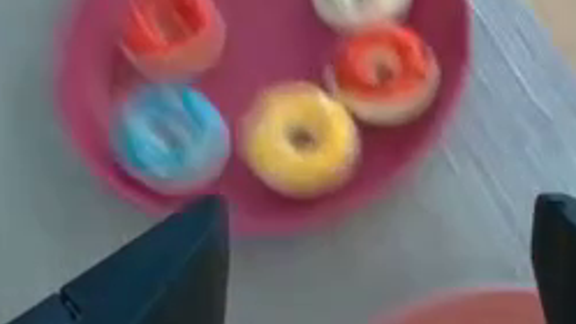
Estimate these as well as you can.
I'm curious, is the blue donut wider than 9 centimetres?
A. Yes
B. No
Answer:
B
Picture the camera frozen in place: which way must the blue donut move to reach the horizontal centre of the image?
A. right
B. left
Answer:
A
